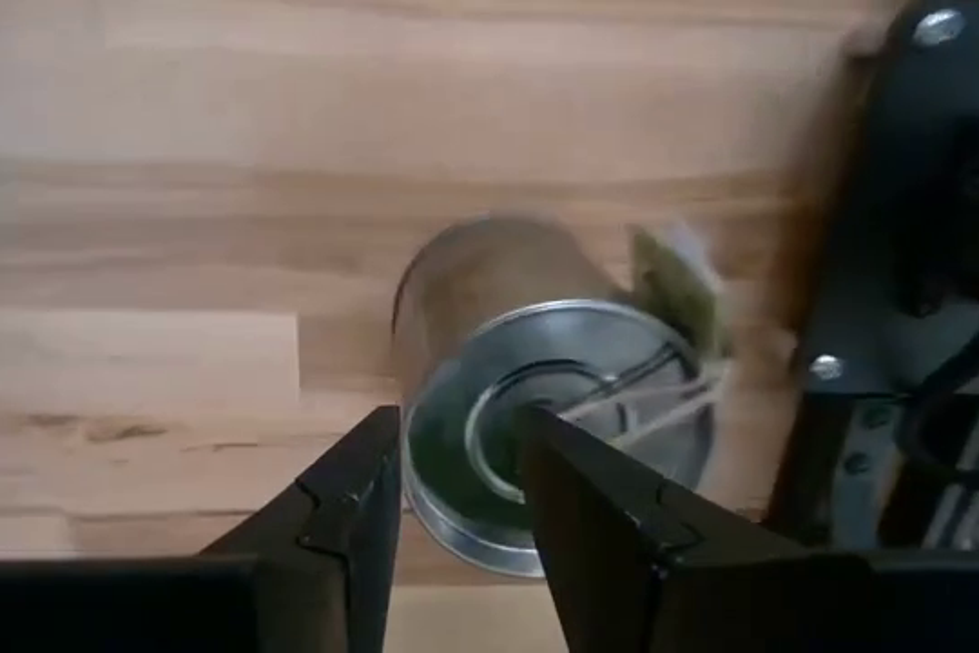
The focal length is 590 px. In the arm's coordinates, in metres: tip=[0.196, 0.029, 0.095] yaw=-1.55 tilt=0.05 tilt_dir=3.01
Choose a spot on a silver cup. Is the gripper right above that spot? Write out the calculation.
Silver cup: at (548, 341)
Where the gripper would land: (462, 372)
Gap right in the image ~ 0.018 m
Gap up in the image ~ 0.008 m
Image right, in the arm's axes = (cos(yaw), sin(yaw)) = (cos(-1.55), sin(-1.55)) = (0.021, -1.000)
Image up, in the arm's axes = (-sin(yaw), cos(yaw)) = (1.000, 0.021)
Move = gap right * image right + gap up * image up = 0.018 * (0.021, -1.000) + 0.008 * (1.000, 0.021) = (0.008, -0.018) m
Goal = tip + move = (0.196, 0.029) + (0.008, -0.018) = (0.204, 0.011) m
Distance to move = sqrt(0.008**2 + (-0.018)**2) = 0.01970 m
Lined up (within 0.02 m)? 0.01970 < 0.02, so yes
